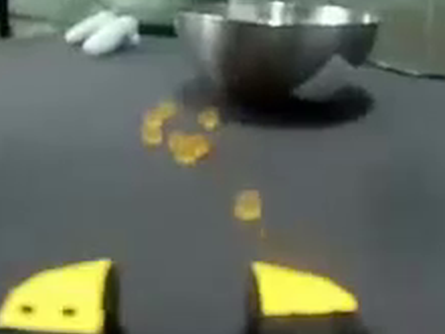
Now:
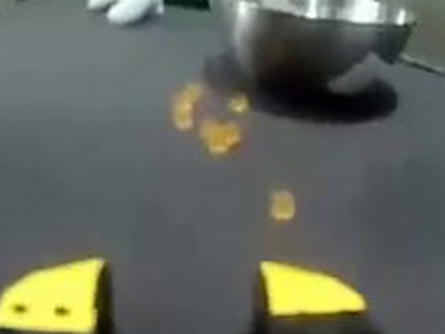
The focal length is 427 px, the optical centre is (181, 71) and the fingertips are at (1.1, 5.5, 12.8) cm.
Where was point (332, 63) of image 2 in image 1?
[298, 69]
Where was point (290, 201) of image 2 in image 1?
[256, 201]
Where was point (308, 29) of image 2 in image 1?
[272, 37]
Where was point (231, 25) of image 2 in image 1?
[198, 39]
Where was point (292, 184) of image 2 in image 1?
[261, 187]
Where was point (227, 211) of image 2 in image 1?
[204, 218]
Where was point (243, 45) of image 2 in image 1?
[212, 58]
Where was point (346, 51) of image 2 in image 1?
[311, 56]
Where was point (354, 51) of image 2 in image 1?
[319, 55]
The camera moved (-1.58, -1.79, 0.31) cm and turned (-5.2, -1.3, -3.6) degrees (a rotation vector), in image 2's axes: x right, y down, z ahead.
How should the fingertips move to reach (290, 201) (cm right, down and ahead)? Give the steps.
Match in image 1: (256, 201)
Lens distortion: large, but it mostly cancels out here
Without the rotation = (256, 201) rotated by (5.2, 1.3, 3.6) degrees = (257, 165)
Disparity in y = 165 - 201 = -36 px
Pixels from centre = 165 - 71 = 94 px
Depth = (focal length × move down - pixels from centre × move ahead) / disparity = (427 × (-1.79) - 94 × 0.31) / (-36) = (-764.33 - 29.14) / (-36) = -793.47 / (-36) = 22.0 cm
Right of the camera ≈ 5.9 cm
Down from the camera ≈ 7.1 cm
Offset = (right, down, depth) - fingertips = (5.9, 7.1, 22.0) - (1.1, 5.5, 12.8) = (4.8, 1.6, 9.2) cm
Would the fingertips close on that exact spot? no
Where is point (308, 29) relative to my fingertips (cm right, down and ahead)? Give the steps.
Match in image 1: (272, 37)
Lens distortion: small
Without the rotation = (272, 37) rotated by (5.2, 1.3, 3.6) degrees = (286, 4)
Disparity in y = 4 - 29 = -25 px
Pixels from centre = 4 - 71 = -67 px
Depth = (focal length × move down - pixels from centre × move ahead) / disparity = (427 × (-1.79) - (-67) × 0.31) / (-25) = (-764.33 - (-20.77)) / (-25) = -743.56 / (-25) = 29.7 cm
Right of the camera ≈ 9.1 cm
Down from the camera ≈ -3.0 cm
Offset = (right, down, depth) - fingertips = (9.1, -3.0, 29.7) - (1.1, 5.5, 12.8) = (8.0, -8.5, 16.9) cm
Would the fingertips close on that exact spot? no
